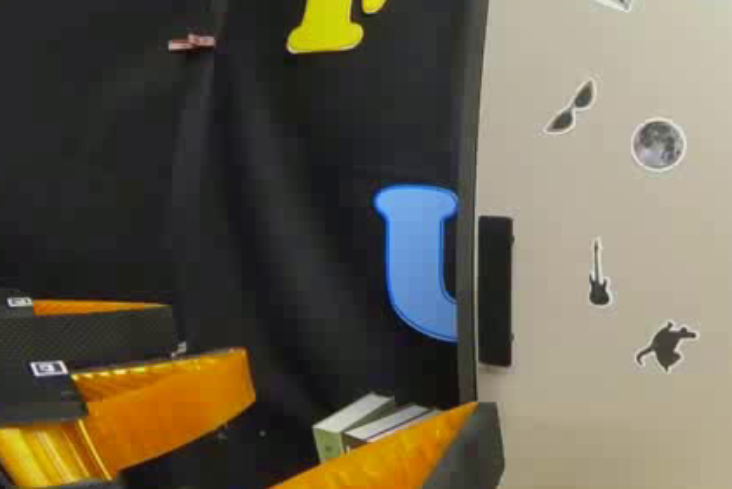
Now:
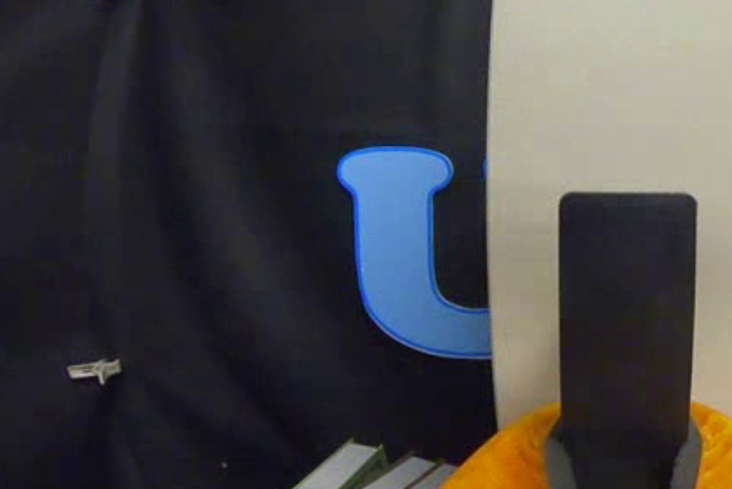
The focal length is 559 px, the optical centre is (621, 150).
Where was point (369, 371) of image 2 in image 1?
[386, 348]
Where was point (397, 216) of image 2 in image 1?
[417, 236]
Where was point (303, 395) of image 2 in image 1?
[332, 364]
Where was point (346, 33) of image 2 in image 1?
[381, 98]
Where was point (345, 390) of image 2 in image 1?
[367, 361]
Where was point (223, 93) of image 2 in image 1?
[286, 136]
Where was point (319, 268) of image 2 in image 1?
[356, 268]
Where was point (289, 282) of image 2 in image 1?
[333, 278]
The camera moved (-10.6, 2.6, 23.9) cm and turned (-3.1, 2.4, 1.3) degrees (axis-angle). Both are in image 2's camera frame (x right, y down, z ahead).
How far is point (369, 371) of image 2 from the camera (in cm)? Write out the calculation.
Same point in image 1: (386, 348)
Lens distortion: too large to triangulate
Depth ≈ 58.8 cm
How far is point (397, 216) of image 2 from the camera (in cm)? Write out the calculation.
Same point in image 1: (417, 236)
Lens distortion: too large to triangulate
Depth ≈ 60.6 cm
